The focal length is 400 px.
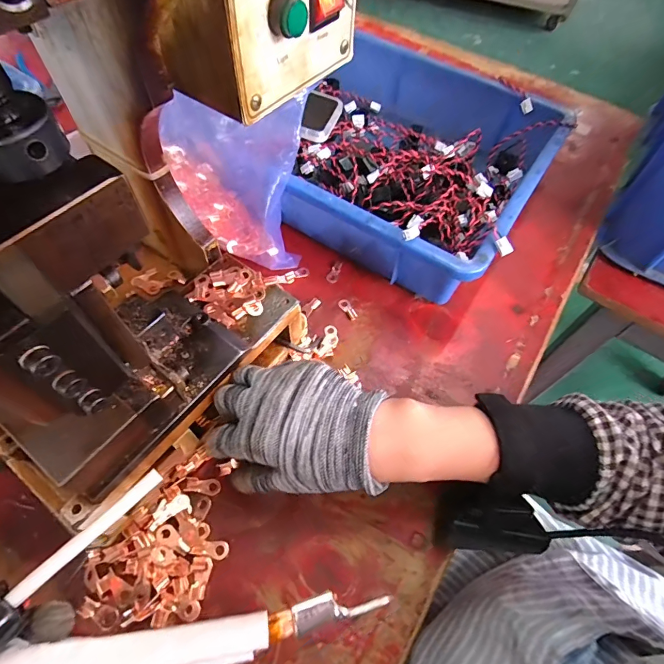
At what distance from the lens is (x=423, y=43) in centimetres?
68.5

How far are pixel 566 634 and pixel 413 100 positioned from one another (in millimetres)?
588

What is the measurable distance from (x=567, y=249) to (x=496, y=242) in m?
0.16

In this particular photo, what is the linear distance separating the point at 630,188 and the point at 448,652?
0.55 m

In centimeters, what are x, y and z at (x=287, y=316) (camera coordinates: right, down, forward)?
(-3.5, -1.2, 31.3)

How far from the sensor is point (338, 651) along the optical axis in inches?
10.00

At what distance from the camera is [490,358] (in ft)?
1.21

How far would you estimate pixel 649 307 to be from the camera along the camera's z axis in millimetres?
428

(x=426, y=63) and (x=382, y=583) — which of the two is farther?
(x=426, y=63)

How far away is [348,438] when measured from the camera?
0.24 meters

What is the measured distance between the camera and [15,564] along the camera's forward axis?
26.9cm

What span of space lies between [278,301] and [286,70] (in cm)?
15.4

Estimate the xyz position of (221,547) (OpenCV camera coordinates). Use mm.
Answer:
(-77, 151, 280)

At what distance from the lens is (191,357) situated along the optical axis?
0.909ft

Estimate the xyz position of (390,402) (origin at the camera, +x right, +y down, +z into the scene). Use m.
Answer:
(0.039, 0.047, 0.267)

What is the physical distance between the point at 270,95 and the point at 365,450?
20.8cm

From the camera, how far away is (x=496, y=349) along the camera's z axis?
1.227 ft

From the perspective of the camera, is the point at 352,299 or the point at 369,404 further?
the point at 352,299

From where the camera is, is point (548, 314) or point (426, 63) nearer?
point (548, 314)

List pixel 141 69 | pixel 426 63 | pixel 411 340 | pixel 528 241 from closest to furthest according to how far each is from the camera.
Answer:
pixel 141 69, pixel 411 340, pixel 528 241, pixel 426 63

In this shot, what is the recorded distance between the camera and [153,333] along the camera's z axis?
10.39 inches

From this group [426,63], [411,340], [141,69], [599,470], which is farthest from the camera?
[426,63]

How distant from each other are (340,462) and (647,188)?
496mm
